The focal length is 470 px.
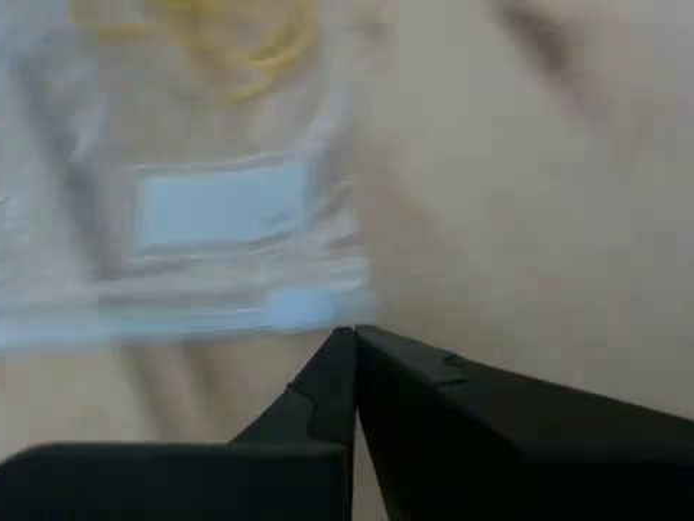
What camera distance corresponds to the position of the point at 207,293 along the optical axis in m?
0.122

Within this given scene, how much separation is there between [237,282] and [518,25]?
10.1 cm

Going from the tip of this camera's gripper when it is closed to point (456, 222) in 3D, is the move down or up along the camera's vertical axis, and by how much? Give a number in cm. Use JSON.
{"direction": "up", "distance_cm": 2.8}

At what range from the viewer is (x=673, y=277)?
0.366 feet

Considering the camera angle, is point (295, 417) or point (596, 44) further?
point (596, 44)

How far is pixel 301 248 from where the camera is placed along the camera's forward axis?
12.2 cm

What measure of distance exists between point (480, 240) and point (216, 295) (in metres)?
0.069

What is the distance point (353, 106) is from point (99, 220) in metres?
0.079

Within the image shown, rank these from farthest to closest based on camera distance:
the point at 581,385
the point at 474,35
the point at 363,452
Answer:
the point at 474,35
the point at 581,385
the point at 363,452

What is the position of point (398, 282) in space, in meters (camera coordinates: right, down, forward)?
(0.012, 0.006, 0.117)

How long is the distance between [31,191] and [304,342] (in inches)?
3.78

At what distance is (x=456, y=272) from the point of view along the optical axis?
0.381ft

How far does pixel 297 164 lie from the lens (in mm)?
126

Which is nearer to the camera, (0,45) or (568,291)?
(568,291)

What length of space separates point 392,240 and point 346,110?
0.039 metres

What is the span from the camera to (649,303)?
0.111m

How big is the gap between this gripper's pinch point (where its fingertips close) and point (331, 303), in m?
0.013

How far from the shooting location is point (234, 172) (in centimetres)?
12.8

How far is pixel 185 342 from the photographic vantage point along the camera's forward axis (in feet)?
0.393

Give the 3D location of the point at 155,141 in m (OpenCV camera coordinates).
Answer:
(-0.056, -0.035, 0.133)

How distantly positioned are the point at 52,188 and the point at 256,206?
6.5 centimetres

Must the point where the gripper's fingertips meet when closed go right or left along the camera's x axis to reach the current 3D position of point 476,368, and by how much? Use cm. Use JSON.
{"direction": "right", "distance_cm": 1.8}

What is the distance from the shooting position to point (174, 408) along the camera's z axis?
0.383 ft

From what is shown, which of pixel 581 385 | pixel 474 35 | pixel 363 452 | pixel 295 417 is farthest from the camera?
pixel 474 35

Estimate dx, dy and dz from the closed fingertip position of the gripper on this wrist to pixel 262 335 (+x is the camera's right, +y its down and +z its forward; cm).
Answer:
(-2.3, 0.0, 0.8)

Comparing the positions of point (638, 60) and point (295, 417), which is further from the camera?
point (638, 60)

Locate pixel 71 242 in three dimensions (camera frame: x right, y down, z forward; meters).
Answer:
(-0.080, -0.005, 0.129)
